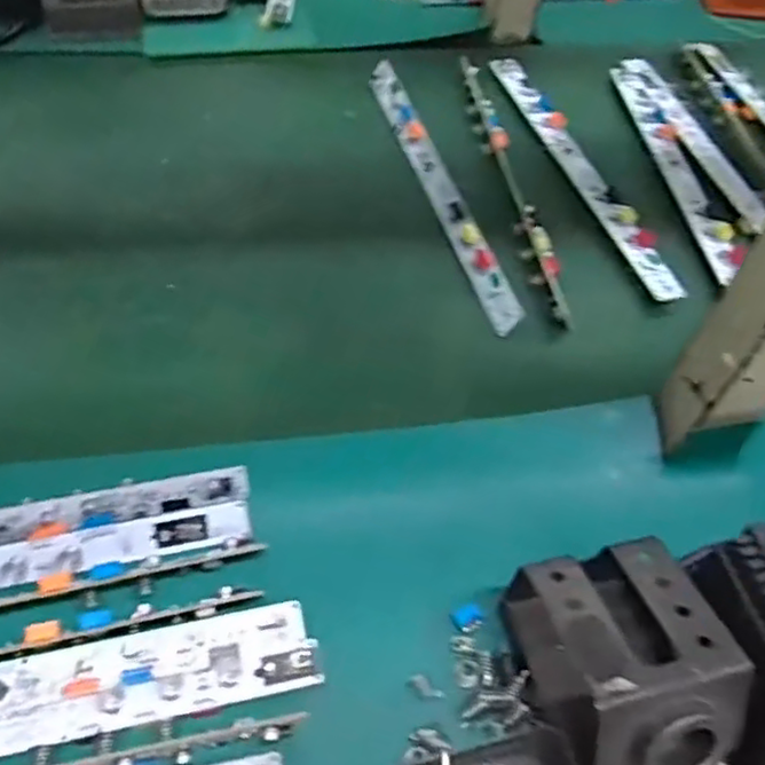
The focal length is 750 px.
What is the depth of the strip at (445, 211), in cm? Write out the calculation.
Endpoints: (376, 67), (513, 331)
Actual span ≈ 21.9 cm
Span in pixels = √((513 - 376)² + (331 - 67)²) = 297 px
Depth = focal length · actual span / span in pixels = 750 · 21.9 / 297 = 55.3 cm
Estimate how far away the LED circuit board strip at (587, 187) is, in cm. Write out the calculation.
Endpoints: (504, 58), (676, 300)
Actual span ≈ 23.0 cm
Span in pixels = √((676 - 504)² + (300 - 58)²) = 297 px
Depth = focal length · actual span / span in pixels = 750 · 23.0 / 297 = 58.1 cm
